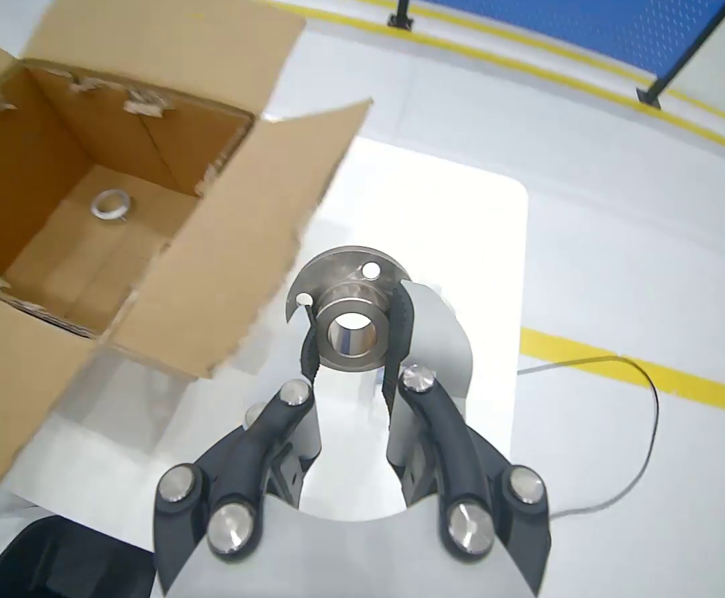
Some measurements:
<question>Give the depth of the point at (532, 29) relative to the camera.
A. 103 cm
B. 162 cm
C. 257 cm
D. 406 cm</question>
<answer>B. 162 cm</answer>
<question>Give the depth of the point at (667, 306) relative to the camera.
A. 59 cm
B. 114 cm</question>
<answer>B. 114 cm</answer>
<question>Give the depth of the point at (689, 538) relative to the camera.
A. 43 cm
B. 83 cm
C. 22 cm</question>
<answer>B. 83 cm</answer>
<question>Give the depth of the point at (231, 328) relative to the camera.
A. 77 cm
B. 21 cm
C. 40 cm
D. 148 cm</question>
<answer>B. 21 cm</answer>
